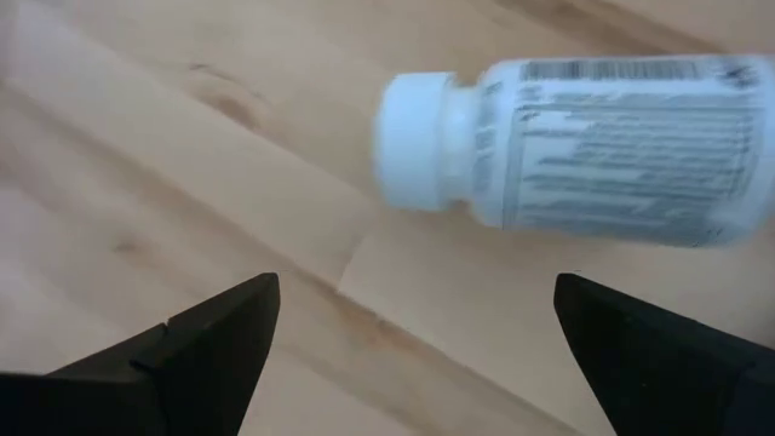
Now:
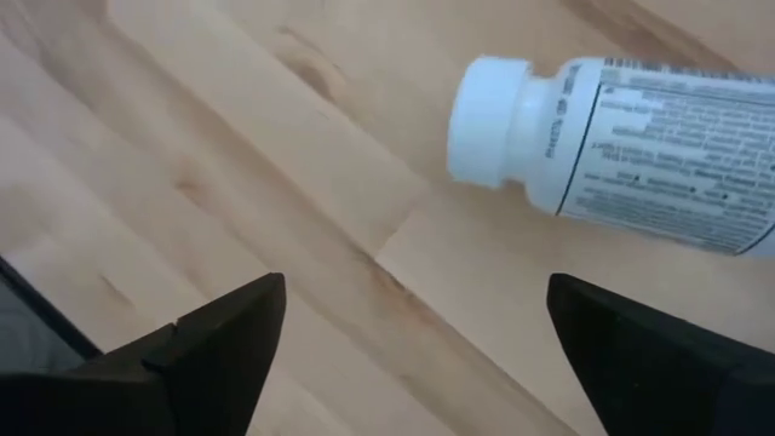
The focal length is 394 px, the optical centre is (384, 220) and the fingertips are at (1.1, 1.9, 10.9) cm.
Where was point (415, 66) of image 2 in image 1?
[337, 83]
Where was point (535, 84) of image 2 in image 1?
[460, 95]
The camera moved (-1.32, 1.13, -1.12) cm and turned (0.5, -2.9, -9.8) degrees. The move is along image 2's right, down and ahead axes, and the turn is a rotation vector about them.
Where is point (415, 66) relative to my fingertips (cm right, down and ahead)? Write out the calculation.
Match in image 1: (337, 83)
Lens distortion: small
Corrected for the turn = (337, 83) rotated by (-0.5, 2.9, 9.8) degrees = (381, 83)
Disparity in x = 381 - 415 = -34 px
Pixels from centre = 381 - 384 = -3 px
Depth = (focal length * move right - pixels from centre * move ahead) / disparity = (394 * (-1.32) - (-3) * (-1.12)) / (-34) = (-520.08 - 3.36) / (-34) = -523.44 / (-34) = 15.4 cm
Right of the camera = (x - centre x) * depth / focal length = (415 - 384) * 15.4 / 394 = 1.2 cm
Down from the camera = (y - centre y) * depth / focal length = (66 - 220) * 15.4 / 394 = -6.0 cm
From the fingertips = (right, down, depth) - fingertips = (1.2, -6.0, 15.4) - (1.1, 1.9, 10.9) = (0.1, -7.9, 4.5) cm
Between the fingers? no
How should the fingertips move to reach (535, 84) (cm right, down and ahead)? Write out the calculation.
Match in image 1: (460, 95)
Lens distortion: small
Corrected for the turn = (460, 95) rotated by (-0.5, 2.9, 9.8) degrees = (501, 114)
Disparity in x = 501 - 535 = -34 px
Pixels from centre = 501 - 384 = 117 px
Depth = (focal length * move right - pixels from centre * move ahead) / disparity = (394 * (-1.32) - 117 * (-1.12)) / (-34) = (-520.08 - (-131.04)) / (-34) = -389.04 / (-34) = 11.4 cm
Right of the camera = (x - centre x) * depth / focal length = (535 - 384) * 11.4 / 394 = 4.4 cm
Down from the camera = (y - centre y) * depth / focal length = (84 - 220) * 11.4 / 394 = -3.9 cm
From the fingertips = (right, down, depth) - fingertips = (4.4, -3.9, 11.4) - (1.1, 1.9, 10.9) = (3.3, -5.8, 0.5) cm
Between the fingers? no
